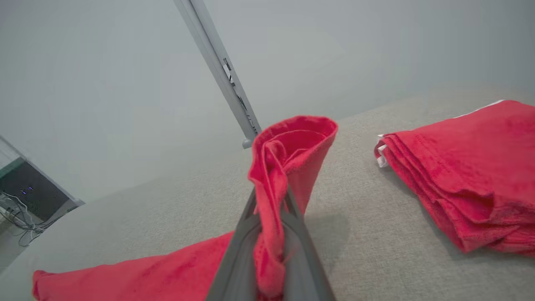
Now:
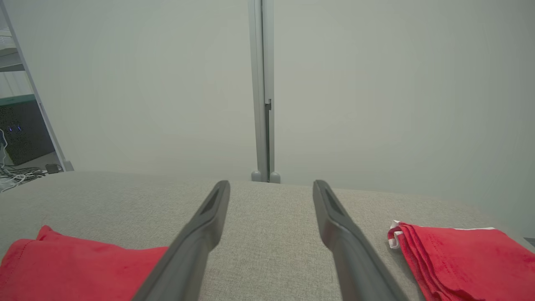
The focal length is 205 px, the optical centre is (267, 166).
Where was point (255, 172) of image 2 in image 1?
[245, 141]
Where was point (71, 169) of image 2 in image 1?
[82, 204]
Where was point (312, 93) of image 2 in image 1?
[266, 31]
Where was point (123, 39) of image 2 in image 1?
[58, 61]
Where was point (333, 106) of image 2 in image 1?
[294, 36]
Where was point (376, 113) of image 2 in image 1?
[343, 24]
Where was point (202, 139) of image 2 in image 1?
[181, 129]
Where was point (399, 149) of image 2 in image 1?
[383, 55]
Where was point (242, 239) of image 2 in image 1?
[223, 216]
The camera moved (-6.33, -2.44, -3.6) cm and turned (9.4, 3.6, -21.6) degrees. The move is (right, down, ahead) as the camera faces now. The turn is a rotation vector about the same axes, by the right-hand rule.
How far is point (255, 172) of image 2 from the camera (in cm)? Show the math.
Match in image 1: (245, 141)
Lens distortion: small
Corrected for the turn = (245, 141) rotated by (-9.4, -3.6, 21.6) degrees = (237, 165)
Parallax in x = 237 - 255 = -18 px
Pixels from centre = 237 - 267 = -30 px
Depth = (focal length * move right - pixels from centre * move ahead) / parallax = (205 * (-6.33) - (-30) * (-3.6)) / (-18) = (-1297.65 - 108) / (-18) = -1405.65 / (-18) = 78.1 cm
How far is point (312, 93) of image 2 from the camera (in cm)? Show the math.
Match in image 1: (266, 31)
Lens distortion: small
Corrected for the turn = (266, 31) rotated by (-9.4, -3.6, 21.6) degrees = (293, 80)
Parallax in x = 293 - 312 = -19 px
Pixels from centre = 293 - 267 = 26 px
Depth = (focal length * move right - pixels from centre * move ahead) / parallax = (205 * (-6.33) - 26 * (-3.6)) / (-19) = (-1297.65 - (-93.6)) / (-19) = -1204.05 / (-19) = 63.4 cm
